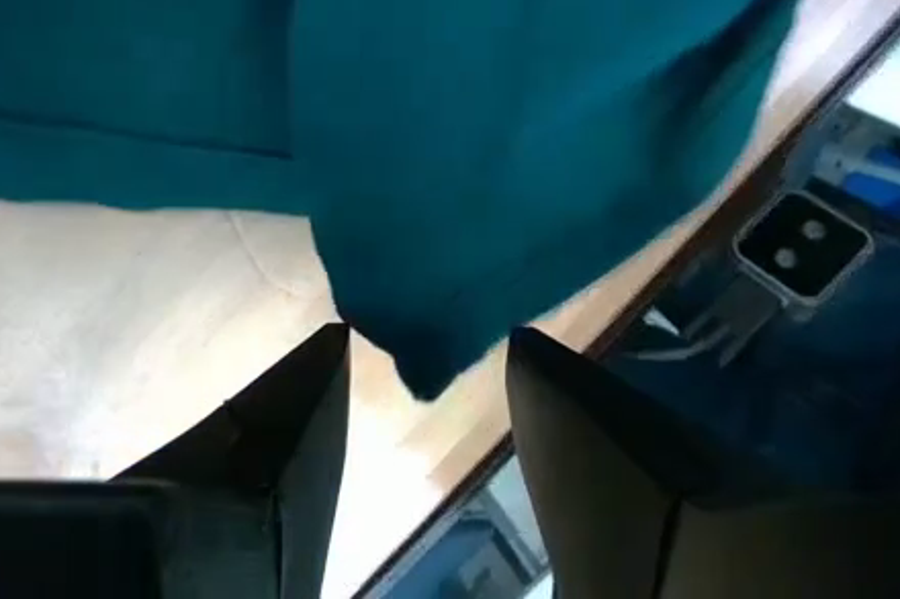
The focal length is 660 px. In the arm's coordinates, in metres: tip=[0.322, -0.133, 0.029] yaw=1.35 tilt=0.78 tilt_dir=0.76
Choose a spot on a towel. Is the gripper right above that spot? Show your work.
Towel: at (410, 350)
Spot straight below the gripper: (321, 257)
Offset right in the picture: about 0.010 m
Offset up in the picture: about -0.022 m
Picture right, in the arm's axes = (cos(yaw), sin(yaw)) = (cos(1.35), sin(1.35)) = (0.219, 0.976)
Picture up, in the arm's axes = (-sin(yaw), cos(yaw)) = (-0.976, 0.219)
Move = offset right * picture right + offset up * picture up = 0.010 * (0.219, 0.976) + (-0.022) * (-0.976, 0.219) = (0.024, 0.005) m
New position = tip + move = (0.322, -0.133) + (0.024, 0.005) = (0.346, -0.128) m
Distance to move = sqrt(0.024^2 + 0.005^2) = 0.025 m
Lined up (within 0.02 m)? 0.025 >= 0.02, so no
